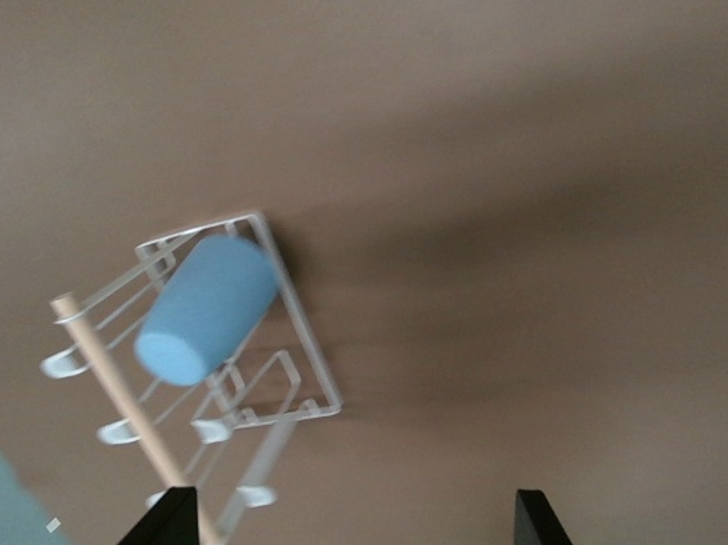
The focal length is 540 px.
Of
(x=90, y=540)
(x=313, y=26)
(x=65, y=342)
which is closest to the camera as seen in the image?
(x=313, y=26)

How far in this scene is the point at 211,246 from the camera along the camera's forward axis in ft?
1.432

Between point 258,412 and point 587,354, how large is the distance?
0.355 metres

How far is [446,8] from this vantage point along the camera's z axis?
0.380 meters

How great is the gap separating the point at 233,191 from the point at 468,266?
0.218 m

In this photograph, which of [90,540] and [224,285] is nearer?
[224,285]

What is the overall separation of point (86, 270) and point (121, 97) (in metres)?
0.193

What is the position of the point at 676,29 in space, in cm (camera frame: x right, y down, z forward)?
(20.8, -16.2, 35.0)

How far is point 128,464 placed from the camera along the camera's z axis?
703 mm

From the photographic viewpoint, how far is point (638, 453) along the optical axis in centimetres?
50.1

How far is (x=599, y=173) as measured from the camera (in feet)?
1.317

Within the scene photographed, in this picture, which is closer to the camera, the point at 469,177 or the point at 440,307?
the point at 469,177

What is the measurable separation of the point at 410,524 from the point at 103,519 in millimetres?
459

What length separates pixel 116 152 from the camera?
1.629ft

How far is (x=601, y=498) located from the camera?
21.15 inches

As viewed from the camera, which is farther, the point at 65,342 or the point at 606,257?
the point at 65,342

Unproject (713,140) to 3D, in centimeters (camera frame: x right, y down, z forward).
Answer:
(25.0, -9.5, 37.2)

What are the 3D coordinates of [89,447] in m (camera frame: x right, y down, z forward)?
(-0.358, 0.229, 0.707)

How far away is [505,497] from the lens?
56.8cm

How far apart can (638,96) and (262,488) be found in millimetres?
407

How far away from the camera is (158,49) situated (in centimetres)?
44.5

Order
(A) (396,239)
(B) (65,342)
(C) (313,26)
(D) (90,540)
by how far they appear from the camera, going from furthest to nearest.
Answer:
(D) (90,540), (B) (65,342), (A) (396,239), (C) (313,26)

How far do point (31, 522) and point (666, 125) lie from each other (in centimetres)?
97.6
